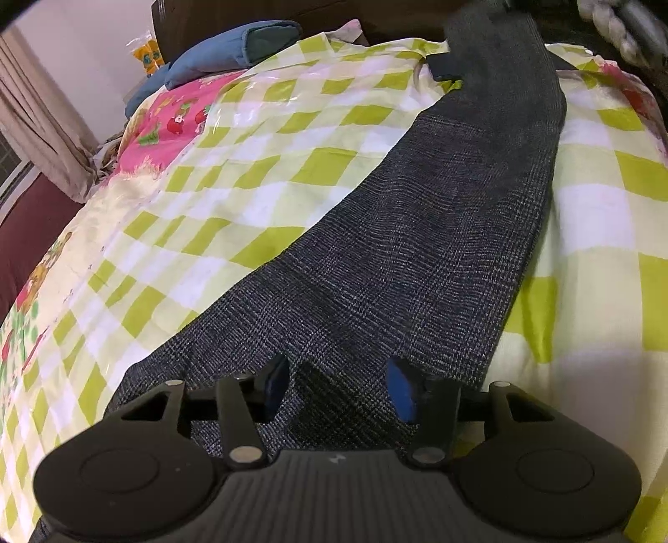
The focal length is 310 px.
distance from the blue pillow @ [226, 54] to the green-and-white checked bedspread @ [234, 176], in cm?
37.1
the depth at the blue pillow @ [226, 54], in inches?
19.4
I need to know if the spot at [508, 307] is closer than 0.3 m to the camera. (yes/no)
Yes.
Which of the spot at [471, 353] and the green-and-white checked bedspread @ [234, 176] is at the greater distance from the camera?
green-and-white checked bedspread @ [234, 176]
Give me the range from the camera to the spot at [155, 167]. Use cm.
54.1
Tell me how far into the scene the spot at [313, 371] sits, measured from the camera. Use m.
0.157
